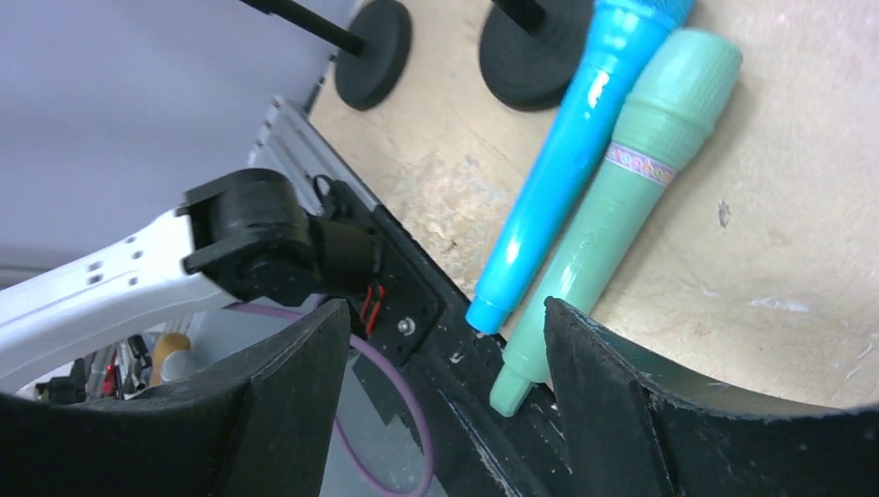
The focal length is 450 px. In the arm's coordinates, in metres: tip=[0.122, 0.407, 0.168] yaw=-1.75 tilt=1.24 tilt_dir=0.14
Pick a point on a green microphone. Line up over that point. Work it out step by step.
Green microphone: at (679, 97)
Spot straight below the gripper: (625, 357)
Error right in the image ≈ 0.061 m
Error up in the image ≈ 0.113 m
Image right, in the arm's axes = (cos(yaw), sin(yaw)) = (cos(-1.75), sin(-1.75)) = (-0.178, -0.984)
Image up, in the arm's axes = (-sin(yaw), cos(yaw)) = (0.984, -0.178)
Move = error right × image right + error up × image up = 0.061 × (-0.178, -0.984) + 0.113 × (0.984, -0.178) = (0.100, -0.080) m
Goal = tip + move = (0.122, 0.407) + (0.100, -0.080) = (0.222, 0.327) m
Length of the move = √(0.100² + (-0.080)²) = 0.128 m
Lined up already (within 0.02 m)? 0.128 ≥ 0.02, so no
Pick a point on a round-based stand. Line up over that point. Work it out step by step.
Round-based stand: at (529, 61)
Spot straight below the gripper: (625, 357)
Error right in the image ≈ -0.028 m
Error up in the image ≈ 0.196 m
Image right, in the arm's axes = (cos(yaw), sin(yaw)) = (cos(-1.75), sin(-1.75)) = (-0.178, -0.984)
Image up, in the arm's axes = (-sin(yaw), cos(yaw)) = (0.984, -0.178)
Move = error right × image right + error up × image up = -0.028 × (-0.178, -0.984) + 0.196 × (0.984, -0.178) = (0.198, -0.007) m
Goal = tip + move = (0.122, 0.407) + (0.198, -0.007) = (0.320, 0.400) m
Length of the move = √(0.198² + (-0.007)²) = 0.198 m
Lined up already (within 0.02 m)? 0.198 ≥ 0.02, so no
